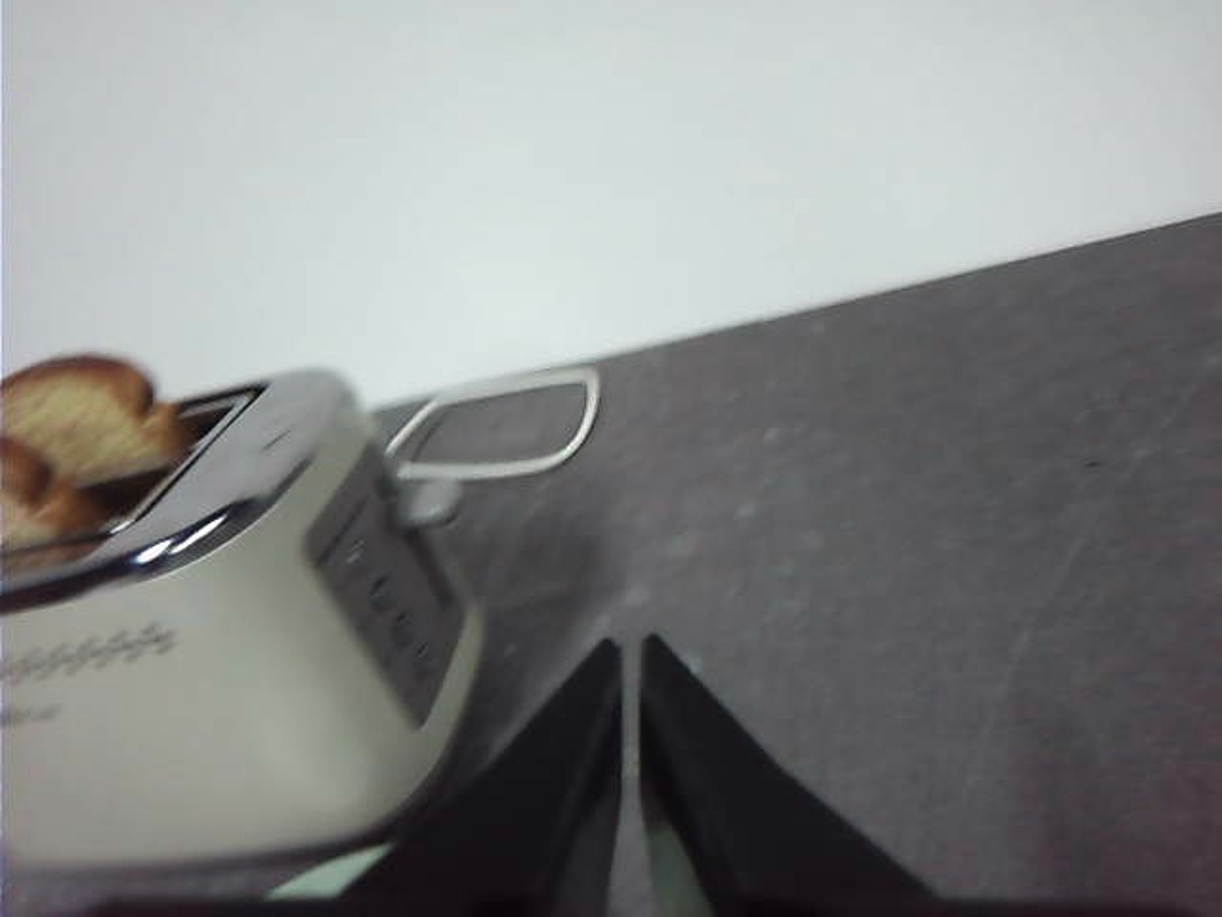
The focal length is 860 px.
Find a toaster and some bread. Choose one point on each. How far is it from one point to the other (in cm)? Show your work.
Toaster: pixel (239, 669), depth ≈ 32.1 cm
Bread: pixel (86, 411), depth ≈ 37.9 cm
Difference in the image plane ≈ 13.5 cm
Depth difference = 37.9 − 32.1 = 5.8 cm
Straight-line distance = √(difference in the image plane² + depth difference²) = √(13.5² + 5.8²) = 14.7 cm
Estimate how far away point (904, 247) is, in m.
0.709
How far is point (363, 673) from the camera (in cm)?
35.3
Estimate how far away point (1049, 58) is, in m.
0.623
